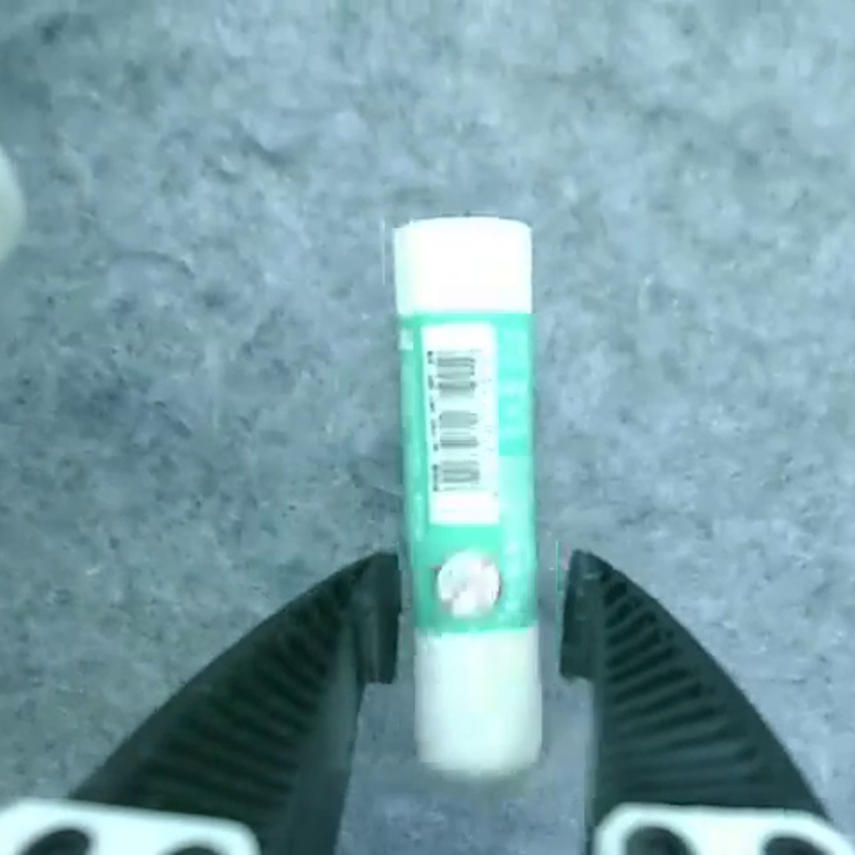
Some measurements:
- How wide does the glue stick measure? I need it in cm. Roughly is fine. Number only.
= 2
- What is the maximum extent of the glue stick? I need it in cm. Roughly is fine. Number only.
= 8
